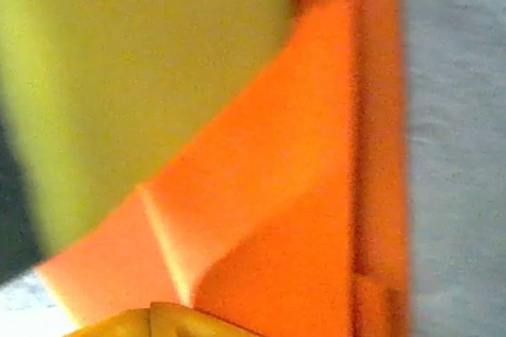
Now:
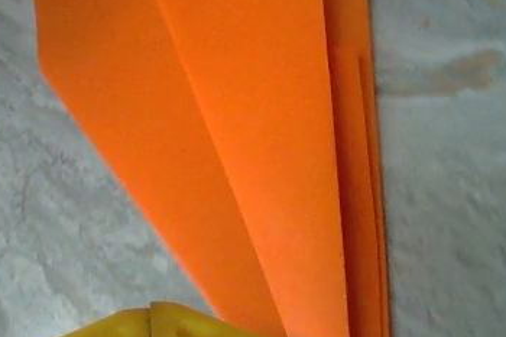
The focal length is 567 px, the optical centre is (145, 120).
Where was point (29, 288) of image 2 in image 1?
out of view
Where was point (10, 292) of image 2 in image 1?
out of view
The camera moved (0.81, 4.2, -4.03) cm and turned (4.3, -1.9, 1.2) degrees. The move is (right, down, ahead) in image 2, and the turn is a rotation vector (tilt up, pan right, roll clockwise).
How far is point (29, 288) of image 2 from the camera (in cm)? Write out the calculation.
Same point in image 1: out of view, so can't triangulate
Depth ≈ 19.1 cm
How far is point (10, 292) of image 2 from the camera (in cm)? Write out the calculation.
Same point in image 1: out of view, so can't triangulate
Depth ≈ 20.0 cm
